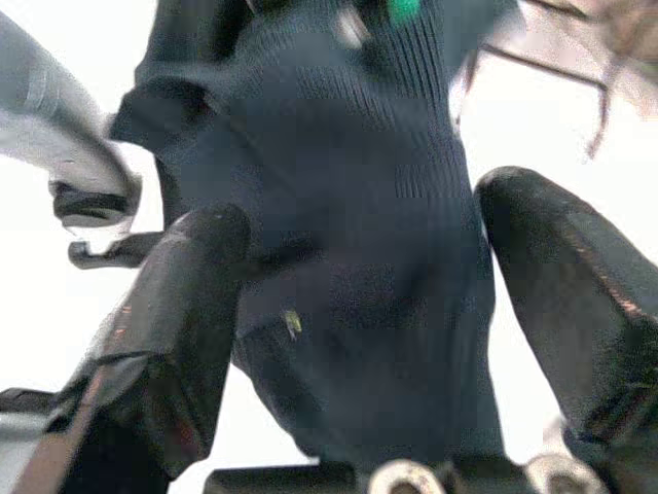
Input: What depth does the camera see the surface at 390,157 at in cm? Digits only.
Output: 8.9
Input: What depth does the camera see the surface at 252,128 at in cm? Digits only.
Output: 10.1
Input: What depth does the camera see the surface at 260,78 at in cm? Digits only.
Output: 9.0
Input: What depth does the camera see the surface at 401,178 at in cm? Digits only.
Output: 9.1
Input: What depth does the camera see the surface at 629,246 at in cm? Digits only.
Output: 6.6
